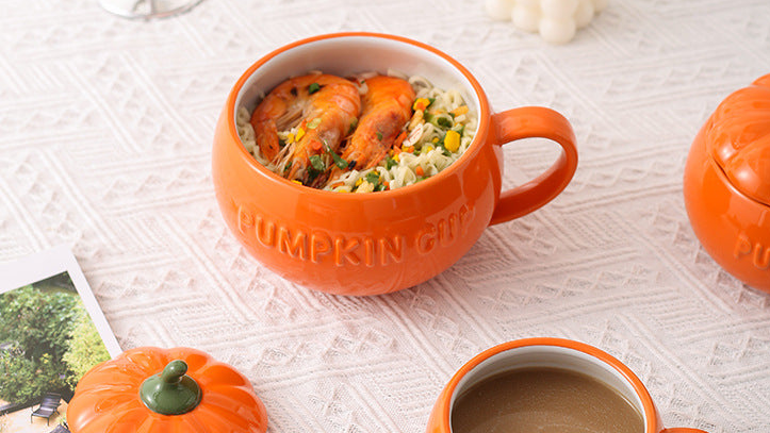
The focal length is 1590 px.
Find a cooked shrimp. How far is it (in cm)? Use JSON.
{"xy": [309, 121], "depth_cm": 81.4}
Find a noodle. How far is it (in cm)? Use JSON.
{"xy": [415, 150], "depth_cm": 81.0}
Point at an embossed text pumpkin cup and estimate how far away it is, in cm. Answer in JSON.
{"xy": [379, 217], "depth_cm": 77.0}
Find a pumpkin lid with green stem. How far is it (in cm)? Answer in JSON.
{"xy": [167, 419], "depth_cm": 73.4}
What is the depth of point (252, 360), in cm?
79.8
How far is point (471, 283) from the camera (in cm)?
84.1
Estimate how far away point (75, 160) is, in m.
0.89
